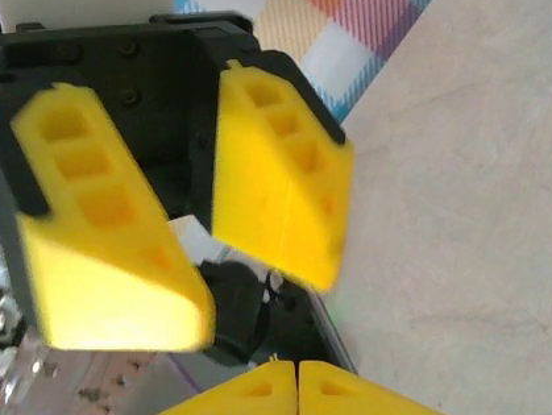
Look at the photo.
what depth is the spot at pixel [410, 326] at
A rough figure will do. Somewhere near 0.45 m.
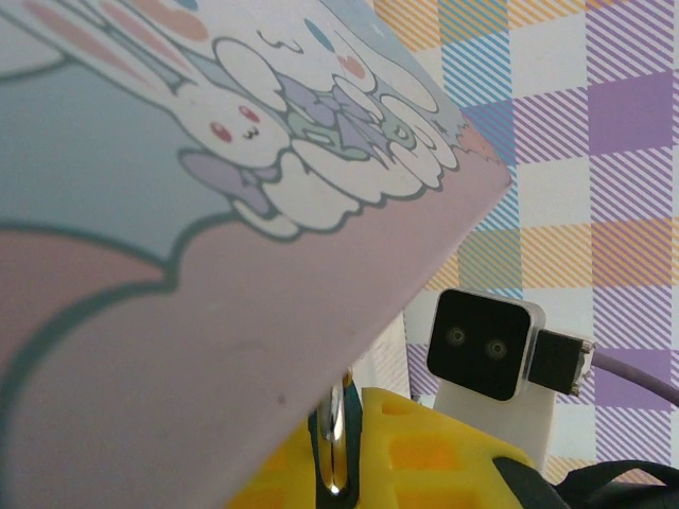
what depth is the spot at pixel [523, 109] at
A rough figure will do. Somewhere near 0.56 m.
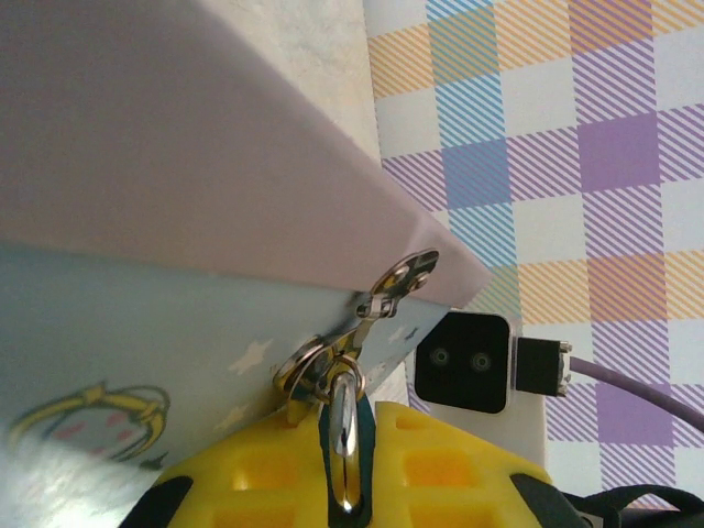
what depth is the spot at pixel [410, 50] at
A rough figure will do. Somewhere near 0.62 m.
